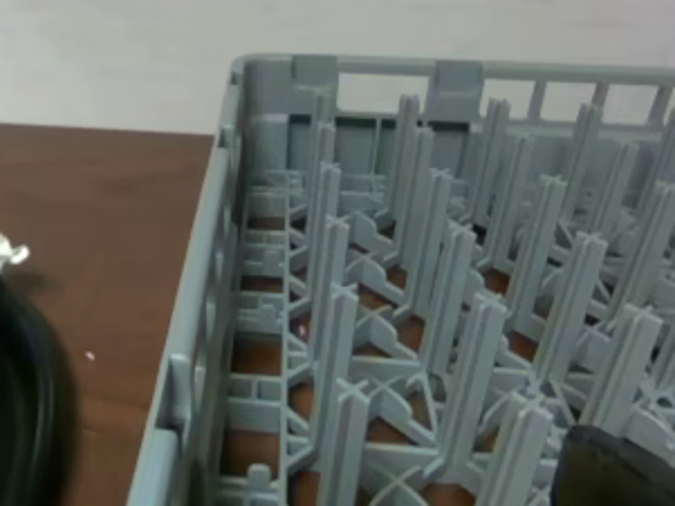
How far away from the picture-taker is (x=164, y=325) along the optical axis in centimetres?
39.3

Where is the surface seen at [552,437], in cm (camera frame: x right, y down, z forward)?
(8.7, 7.7, 33.2)

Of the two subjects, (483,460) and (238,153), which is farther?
(238,153)

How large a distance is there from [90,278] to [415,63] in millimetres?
254

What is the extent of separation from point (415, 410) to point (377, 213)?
0.182 metres

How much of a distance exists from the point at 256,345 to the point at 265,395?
4.1 centimetres

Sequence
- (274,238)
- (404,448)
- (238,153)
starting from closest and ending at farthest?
(404,448)
(238,153)
(274,238)

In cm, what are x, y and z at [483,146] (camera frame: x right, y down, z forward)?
(9.1, -6.9, 49.7)

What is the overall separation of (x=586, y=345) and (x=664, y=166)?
0.135 metres

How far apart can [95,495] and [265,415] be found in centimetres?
8.1

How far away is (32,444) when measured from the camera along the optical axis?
0.298 metres

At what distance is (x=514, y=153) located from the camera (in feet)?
1.595

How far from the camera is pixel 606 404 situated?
0.327 m

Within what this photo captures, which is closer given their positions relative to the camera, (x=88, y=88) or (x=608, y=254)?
(x=608, y=254)

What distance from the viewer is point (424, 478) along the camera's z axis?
12.20 inches

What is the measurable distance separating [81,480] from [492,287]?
27.0 cm

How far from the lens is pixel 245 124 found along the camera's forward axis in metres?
0.474

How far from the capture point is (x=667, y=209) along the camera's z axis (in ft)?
1.279

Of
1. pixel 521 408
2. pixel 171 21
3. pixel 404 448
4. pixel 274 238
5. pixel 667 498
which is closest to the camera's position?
pixel 667 498

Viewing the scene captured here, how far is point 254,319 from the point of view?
0.384 meters

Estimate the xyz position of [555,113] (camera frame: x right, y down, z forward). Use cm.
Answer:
(15.2, -10.1, 56.2)

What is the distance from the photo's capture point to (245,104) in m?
0.480

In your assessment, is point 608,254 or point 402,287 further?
point 608,254
